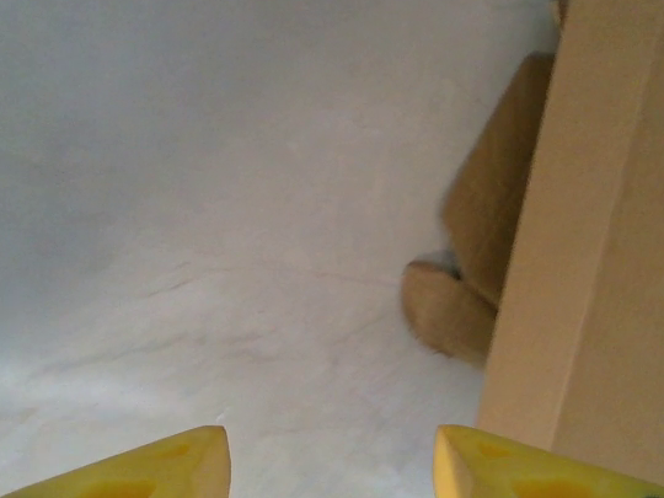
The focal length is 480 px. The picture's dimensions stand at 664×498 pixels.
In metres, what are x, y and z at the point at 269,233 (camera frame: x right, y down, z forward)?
(-0.030, -0.008, 0.233)

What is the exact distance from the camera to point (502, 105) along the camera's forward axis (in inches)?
11.51

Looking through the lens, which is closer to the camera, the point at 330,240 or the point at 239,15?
the point at 239,15

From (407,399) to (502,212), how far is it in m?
0.144

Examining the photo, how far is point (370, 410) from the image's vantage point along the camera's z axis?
0.318m

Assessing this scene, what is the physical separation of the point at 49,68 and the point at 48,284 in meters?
0.079

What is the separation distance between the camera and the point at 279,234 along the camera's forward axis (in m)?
0.237

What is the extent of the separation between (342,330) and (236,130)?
130 mm

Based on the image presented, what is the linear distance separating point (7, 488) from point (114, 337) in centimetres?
7.9

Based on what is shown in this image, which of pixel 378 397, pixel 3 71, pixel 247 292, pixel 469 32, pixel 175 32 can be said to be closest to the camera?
pixel 3 71

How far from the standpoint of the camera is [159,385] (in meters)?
0.225

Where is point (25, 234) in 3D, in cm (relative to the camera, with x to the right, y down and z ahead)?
(-11.3, -0.5, 17.5)

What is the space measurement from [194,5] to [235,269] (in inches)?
4.39

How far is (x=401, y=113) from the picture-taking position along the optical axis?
25.5 cm

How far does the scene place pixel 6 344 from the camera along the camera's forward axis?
0.183 m

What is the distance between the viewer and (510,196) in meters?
0.321

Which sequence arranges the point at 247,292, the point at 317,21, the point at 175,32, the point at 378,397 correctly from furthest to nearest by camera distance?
the point at 378,397, the point at 247,292, the point at 317,21, the point at 175,32

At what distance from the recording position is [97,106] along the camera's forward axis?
17.6 centimetres

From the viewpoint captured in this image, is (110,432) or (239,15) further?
(110,432)

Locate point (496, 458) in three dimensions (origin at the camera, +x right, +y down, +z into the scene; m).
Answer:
(0.026, 0.033, 0.075)

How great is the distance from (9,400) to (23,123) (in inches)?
4.32

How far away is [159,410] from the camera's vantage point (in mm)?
229

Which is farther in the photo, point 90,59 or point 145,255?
point 145,255
